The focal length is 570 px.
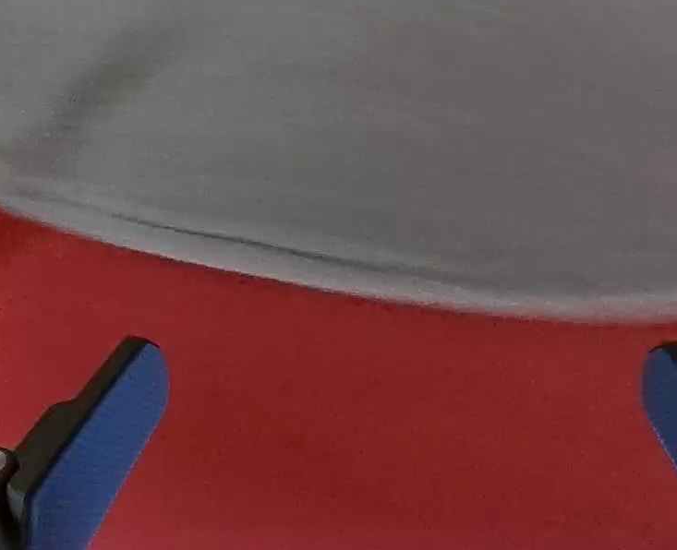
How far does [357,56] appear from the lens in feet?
0.473

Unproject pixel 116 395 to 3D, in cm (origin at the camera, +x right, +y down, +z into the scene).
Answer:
(-3.8, 2.2, 9.3)

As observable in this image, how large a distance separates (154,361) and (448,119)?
91 mm

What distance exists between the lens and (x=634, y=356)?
134 millimetres

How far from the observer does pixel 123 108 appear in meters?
0.144

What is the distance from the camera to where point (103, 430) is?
0.291ft

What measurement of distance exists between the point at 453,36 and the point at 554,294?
7.5cm

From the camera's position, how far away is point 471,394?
135mm

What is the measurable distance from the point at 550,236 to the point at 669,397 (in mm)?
56

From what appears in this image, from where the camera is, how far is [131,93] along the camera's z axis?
144 mm

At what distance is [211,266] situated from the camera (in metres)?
0.142

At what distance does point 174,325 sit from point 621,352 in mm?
114

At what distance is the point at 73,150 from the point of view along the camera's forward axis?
143mm

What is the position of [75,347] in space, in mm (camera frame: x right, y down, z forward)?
(-72, 22, 145)

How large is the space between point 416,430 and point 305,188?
6.5cm

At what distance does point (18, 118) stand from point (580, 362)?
6.51 inches

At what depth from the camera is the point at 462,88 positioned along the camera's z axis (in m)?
0.141

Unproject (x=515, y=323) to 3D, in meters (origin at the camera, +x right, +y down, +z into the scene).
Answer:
(0.043, 0.013, 0.137)
